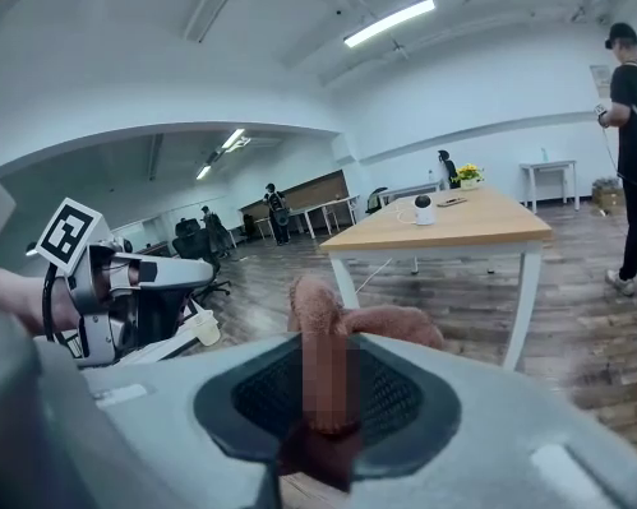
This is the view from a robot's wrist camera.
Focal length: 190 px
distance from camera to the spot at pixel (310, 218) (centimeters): 531
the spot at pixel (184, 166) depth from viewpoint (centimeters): 535
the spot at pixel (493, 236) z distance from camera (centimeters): 41
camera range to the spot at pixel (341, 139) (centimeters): 356
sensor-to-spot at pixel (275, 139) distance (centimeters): 453
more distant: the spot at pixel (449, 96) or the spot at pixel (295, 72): spot at pixel (295, 72)
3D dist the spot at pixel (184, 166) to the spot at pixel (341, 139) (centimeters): 528
